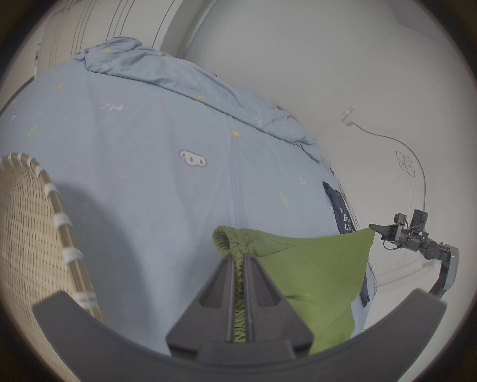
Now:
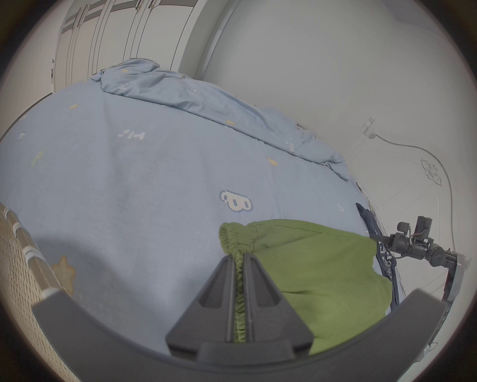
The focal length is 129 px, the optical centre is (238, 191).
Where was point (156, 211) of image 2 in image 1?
[127, 161]
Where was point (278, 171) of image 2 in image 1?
[240, 141]
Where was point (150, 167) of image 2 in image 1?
[125, 131]
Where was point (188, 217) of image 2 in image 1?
[151, 166]
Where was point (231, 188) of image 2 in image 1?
[190, 148]
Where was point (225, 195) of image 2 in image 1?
[183, 153]
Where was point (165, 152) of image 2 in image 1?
[138, 120]
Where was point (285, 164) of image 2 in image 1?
[249, 137]
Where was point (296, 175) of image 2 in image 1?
[259, 147]
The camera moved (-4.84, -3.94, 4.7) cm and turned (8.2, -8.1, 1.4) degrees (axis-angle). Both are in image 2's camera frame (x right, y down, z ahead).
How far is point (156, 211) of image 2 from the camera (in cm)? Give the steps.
Match in image 1: (127, 161)
Lens distortion: too large to triangulate
Estimated depth ≈ 12.9 cm
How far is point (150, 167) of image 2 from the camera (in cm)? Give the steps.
Match in image 1: (125, 131)
Lens distortion: too large to triangulate
Estimated depth ≈ 15.9 cm
